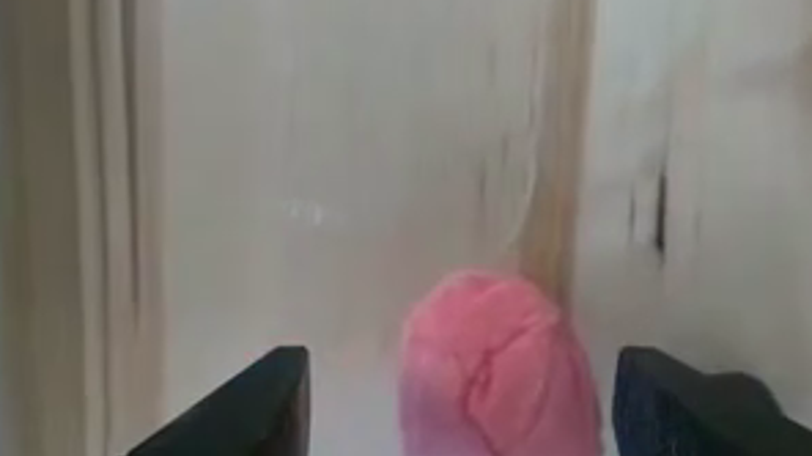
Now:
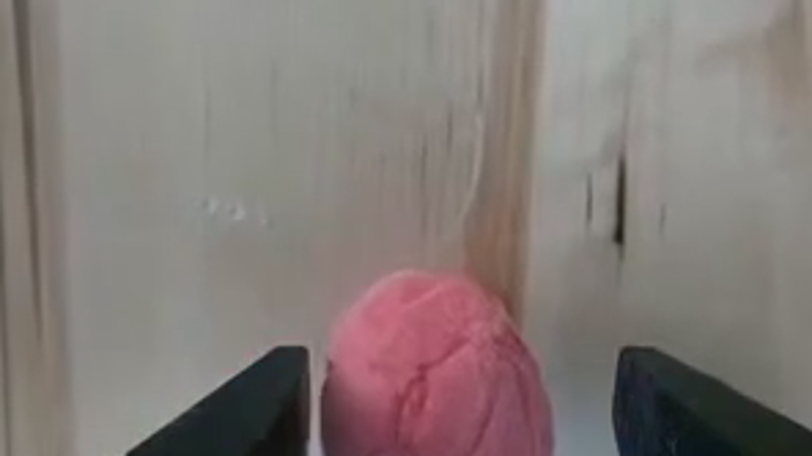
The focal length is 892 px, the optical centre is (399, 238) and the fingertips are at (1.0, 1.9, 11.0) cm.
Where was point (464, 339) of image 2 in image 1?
[523, 330]
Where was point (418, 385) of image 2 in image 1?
[484, 370]
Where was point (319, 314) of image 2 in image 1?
[388, 307]
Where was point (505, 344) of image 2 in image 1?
[558, 335]
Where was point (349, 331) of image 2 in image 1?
[421, 322]
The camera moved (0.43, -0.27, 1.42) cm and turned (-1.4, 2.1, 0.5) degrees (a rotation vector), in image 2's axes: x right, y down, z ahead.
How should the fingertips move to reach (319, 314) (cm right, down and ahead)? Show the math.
Same point in image 1: (388, 307)
Lens distortion: small
With the camera's turn undone = (388, 307) rotated by (1.4, -2.1, -0.5) degrees = (356, 285)
Shift in x = 356 - 319 = 37 px
Pixels from centre = 356 - 399 = -43 px
Depth = (focal length * move right - pixels from centre * move ahead) / shift = (892 * 0.43 - (-43) * 1.42) / 37 = (383.56 - (-61.06)) / 37 = 444.62 / 37 = 12.0 cm
Right of the camera = (x - centre x) * depth / focal length = (319 - 399) * 12.0 / 892 = -1.1 cm
Down from the camera = (y - centre y) * depth / focal length = (314 - 238) * 12.0 / 892 = 1.0 cm
Offset = (right, down, depth) - fingertips = (-1.1, 1.0, 12.0) - (1.0, 1.9, 11.0) = (-2.1, -0.9, 1.0) cm
Between the fingers? maybe
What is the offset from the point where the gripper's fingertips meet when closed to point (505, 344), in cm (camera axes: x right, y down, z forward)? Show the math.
Same point in image 1: (558, 335)
Lens distortion: small
With the camera's turn undone = (558, 335) rotated by (1.4, -2.1, -0.5) degrees = (525, 311)
Shift in y = 311 - 344 = -33 px
Pixels from centre = 311 - 238 = 73 px
Depth = (focal length * move down - pixels from centre * move ahead) / shift = (892 * (-0.27) - 73 * 1.42) / (-33) = (-240.84 - 103.66) / (-33) = -344.5 / (-33) = 10.4 cm
Right of the camera = (x - centre x) * depth / focal length = (505 - 399) * 10.4 / 892 = 1.2 cm
Down from the camera = (y - centre y) * depth / focal length = (344 - 238) * 10.4 / 892 = 1.2 cm
Offset = (right, down, depth) - fingertips = (1.2, 1.2, 10.4) - (1.0, 1.9, 11.0) = (0.2, -0.7, -0.6) cm
Between the fingers? yes
